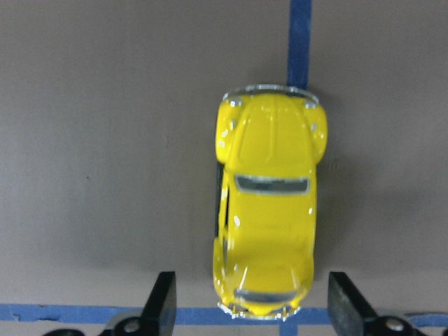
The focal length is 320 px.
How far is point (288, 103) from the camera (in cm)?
13.1
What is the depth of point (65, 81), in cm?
15.6
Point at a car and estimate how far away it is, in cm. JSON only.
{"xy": [271, 141], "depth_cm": 13.0}
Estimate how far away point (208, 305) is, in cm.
17.4
